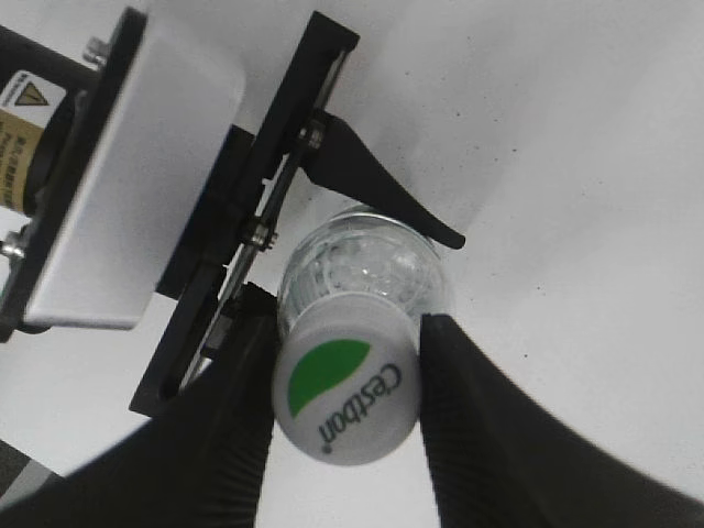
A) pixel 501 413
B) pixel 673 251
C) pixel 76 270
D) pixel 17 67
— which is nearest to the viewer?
pixel 501 413

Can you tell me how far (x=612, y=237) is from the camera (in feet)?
0.87

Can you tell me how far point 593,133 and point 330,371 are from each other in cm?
20.4

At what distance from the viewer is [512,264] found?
0.27 m

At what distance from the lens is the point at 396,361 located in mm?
110

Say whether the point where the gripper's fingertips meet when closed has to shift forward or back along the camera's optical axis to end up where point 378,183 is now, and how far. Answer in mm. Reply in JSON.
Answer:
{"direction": "forward", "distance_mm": 73}

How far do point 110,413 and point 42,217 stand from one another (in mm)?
241

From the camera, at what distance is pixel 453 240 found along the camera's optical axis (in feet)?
0.70

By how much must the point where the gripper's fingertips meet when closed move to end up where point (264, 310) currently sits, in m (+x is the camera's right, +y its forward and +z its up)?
(-0.035, 0.095, -0.001)

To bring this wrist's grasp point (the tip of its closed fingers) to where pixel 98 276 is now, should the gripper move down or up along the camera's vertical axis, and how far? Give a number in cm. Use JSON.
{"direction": "up", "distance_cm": 1.8}

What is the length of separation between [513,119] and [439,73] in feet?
0.14

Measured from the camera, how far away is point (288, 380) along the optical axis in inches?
4.38

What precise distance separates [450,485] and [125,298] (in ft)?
0.26

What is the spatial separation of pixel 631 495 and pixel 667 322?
0.24 metres

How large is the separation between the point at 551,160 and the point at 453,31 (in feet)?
0.25

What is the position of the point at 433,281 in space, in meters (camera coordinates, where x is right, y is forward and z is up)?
(0.026, 0.174, -0.012)

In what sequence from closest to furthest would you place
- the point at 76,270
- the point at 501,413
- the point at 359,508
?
the point at 501,413 → the point at 76,270 → the point at 359,508

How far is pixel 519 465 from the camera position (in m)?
0.07

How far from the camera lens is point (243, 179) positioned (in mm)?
177

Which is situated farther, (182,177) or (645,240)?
(645,240)

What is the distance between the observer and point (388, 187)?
0.20 metres

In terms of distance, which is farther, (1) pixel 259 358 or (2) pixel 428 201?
(2) pixel 428 201

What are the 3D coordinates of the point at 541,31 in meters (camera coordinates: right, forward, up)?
(0.087, 0.252, 0.098)

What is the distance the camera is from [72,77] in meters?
0.17

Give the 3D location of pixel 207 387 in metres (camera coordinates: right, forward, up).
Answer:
(-0.024, 0.088, -0.023)

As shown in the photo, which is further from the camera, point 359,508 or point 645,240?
point 359,508

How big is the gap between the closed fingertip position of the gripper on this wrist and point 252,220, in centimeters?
7.3
